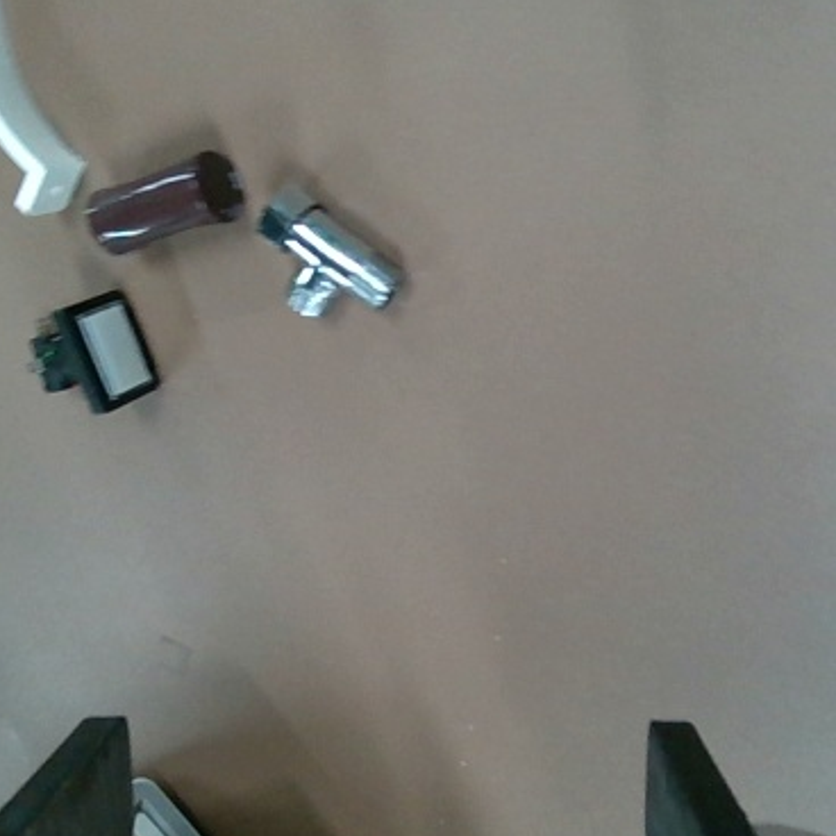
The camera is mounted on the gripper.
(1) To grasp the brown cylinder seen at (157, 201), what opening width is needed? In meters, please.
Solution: Close to 0.024 m.
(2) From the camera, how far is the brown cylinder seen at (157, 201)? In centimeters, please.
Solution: 34.9 cm or so.
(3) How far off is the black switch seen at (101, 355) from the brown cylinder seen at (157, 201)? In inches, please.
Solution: About 3.3 in.
